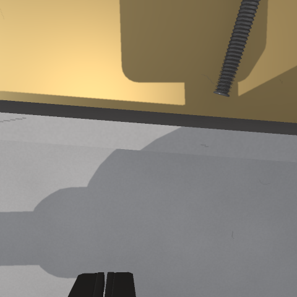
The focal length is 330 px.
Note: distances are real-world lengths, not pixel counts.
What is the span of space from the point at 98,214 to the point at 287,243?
75 mm

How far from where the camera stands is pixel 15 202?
12.5cm

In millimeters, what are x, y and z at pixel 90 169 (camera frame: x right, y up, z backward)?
(-22, -8, -123)

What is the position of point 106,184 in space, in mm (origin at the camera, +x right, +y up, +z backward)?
(-16, -14, -125)

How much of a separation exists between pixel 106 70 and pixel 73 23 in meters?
0.020

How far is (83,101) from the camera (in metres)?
0.121

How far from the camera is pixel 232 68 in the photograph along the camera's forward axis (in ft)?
0.372

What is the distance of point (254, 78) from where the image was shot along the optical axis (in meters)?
0.122

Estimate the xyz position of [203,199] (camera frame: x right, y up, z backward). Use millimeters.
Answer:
(21, -20, -128)

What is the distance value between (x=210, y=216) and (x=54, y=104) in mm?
73

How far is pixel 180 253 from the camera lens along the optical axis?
13.2cm

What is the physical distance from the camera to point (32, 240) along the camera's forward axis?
0.422ft

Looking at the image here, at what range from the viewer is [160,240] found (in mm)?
131

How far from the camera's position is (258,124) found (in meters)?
0.112

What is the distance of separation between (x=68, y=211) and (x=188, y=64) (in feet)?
0.235

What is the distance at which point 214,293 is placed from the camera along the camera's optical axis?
0.137 meters
